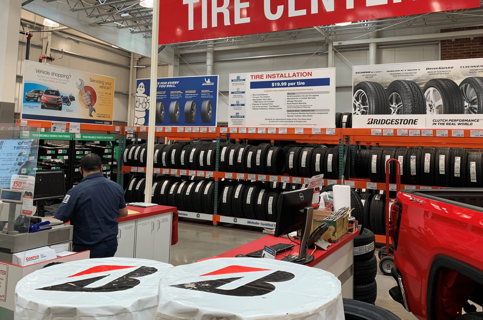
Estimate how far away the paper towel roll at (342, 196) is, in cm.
363.9
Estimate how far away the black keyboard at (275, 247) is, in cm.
279.7
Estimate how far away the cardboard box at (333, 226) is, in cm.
313.5
